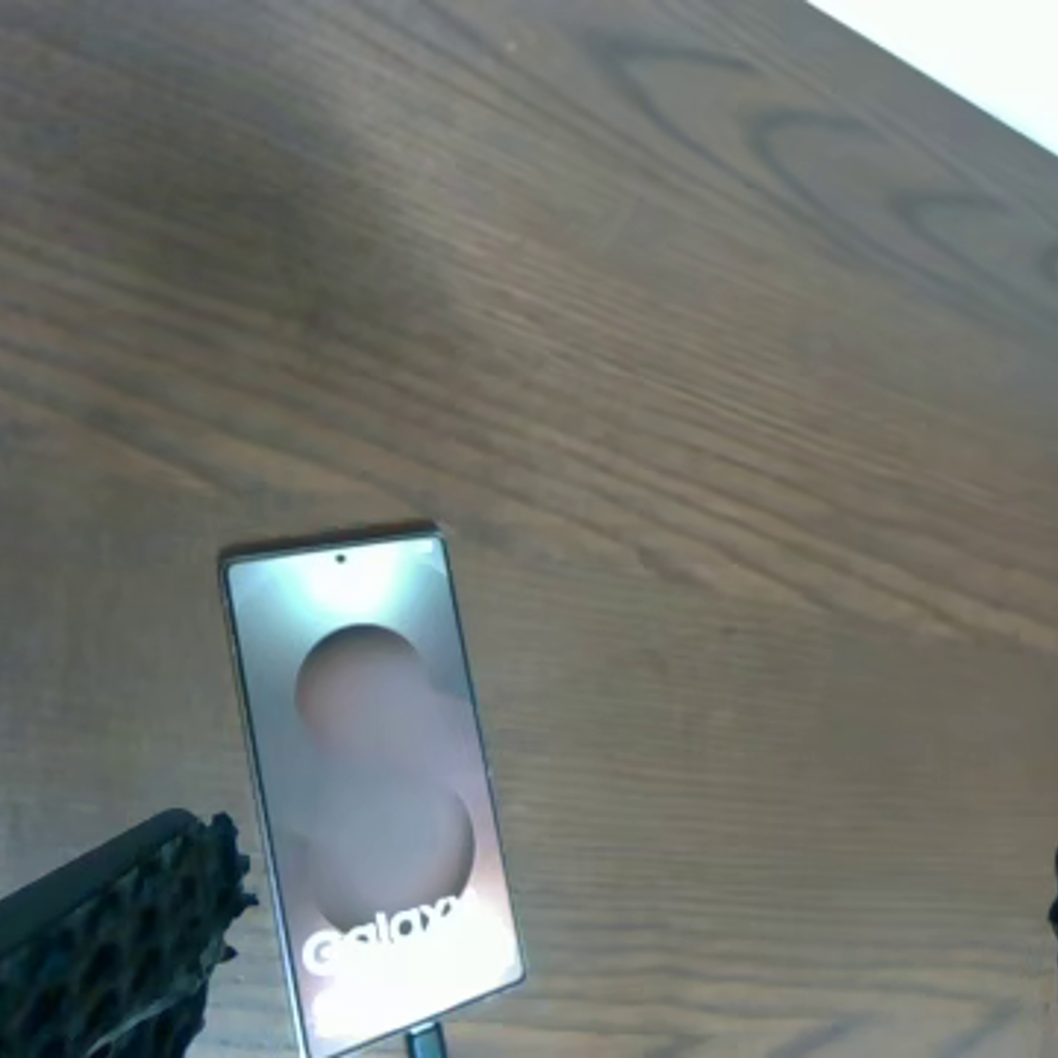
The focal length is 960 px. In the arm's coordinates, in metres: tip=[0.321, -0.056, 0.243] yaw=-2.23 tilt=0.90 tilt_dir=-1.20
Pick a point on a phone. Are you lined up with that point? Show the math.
Phone: pixel (398, 936)
Spot straight below the gripper: (207, 817)
Offset right in the image ≈ 0.064 m
Offset up in the image ≈ -0.038 m
Image right, in the arm's axes = (cos(yaw), sin(yaw)) = (cos(-2.23), sin(-2.23)) = (-0.612, -0.790)
Image up, in the arm's axes = (-sin(yaw), cos(yaw)) = (0.790, -0.612)
Move = offset right × image right + offset up × image up = 0.064 × (-0.612, -0.790) + (-0.038) × (0.790, -0.612) = (-0.069, -0.027) m
Target = tip + move = (0.321, -0.056) + (-0.069, -0.027) = (0.252, -0.083) m
Length of the move = √((-0.069)² + (-0.027)²) = 0.074 m
Lined up (within 0.02 m)? 0.074 ≥ 0.02, so no
